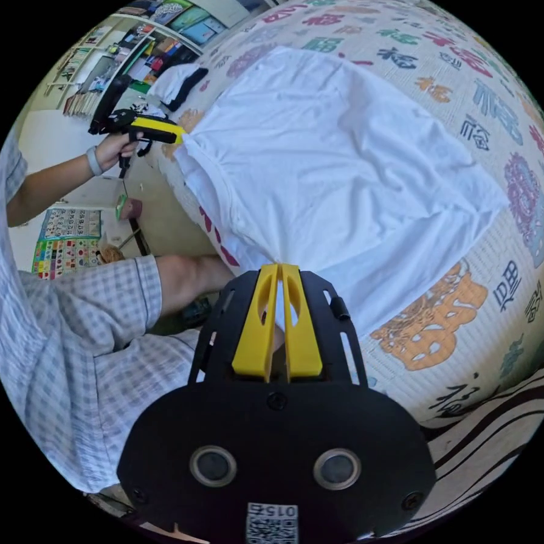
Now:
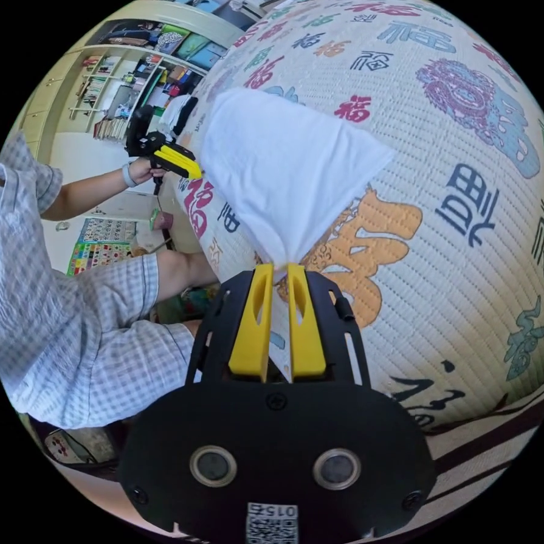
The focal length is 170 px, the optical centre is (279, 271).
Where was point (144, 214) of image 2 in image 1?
[109, 201]
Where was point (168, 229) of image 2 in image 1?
[135, 218]
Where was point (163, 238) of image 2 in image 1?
[131, 229]
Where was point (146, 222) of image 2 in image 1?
[111, 210]
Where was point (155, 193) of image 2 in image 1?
[120, 176]
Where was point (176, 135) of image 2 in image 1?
[170, 111]
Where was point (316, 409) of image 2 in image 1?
on the gripper
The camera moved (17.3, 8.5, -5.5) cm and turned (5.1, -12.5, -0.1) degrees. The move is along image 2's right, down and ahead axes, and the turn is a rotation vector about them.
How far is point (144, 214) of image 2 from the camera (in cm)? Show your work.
In image 1: (109, 201)
Lens distortion: too large to triangulate
Depth by eye ≈ 186.2 cm
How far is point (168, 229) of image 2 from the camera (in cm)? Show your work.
In image 1: (135, 218)
Lens distortion: too large to triangulate
Depth by eye ≈ 185.1 cm
